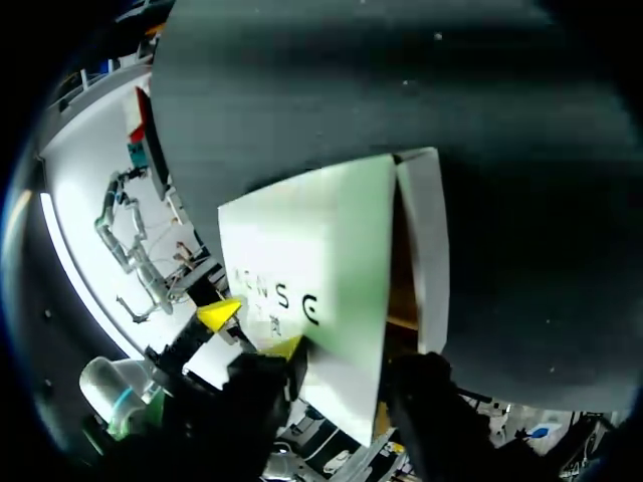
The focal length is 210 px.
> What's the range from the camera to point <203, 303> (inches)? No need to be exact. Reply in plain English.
Point <203, 303> sits 64 in from the camera.
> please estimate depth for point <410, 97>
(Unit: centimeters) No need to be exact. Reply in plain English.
The camera is separated from point <410, 97> by 7 cm.
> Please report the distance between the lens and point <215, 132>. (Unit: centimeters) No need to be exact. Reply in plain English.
In camera coordinates, point <215, 132> has a depth of 18 cm.
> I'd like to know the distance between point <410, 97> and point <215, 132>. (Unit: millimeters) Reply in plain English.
Point <215, 132> lies at a distance from point <410, 97> of about 219 mm.
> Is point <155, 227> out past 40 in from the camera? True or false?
true
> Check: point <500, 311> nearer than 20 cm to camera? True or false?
true
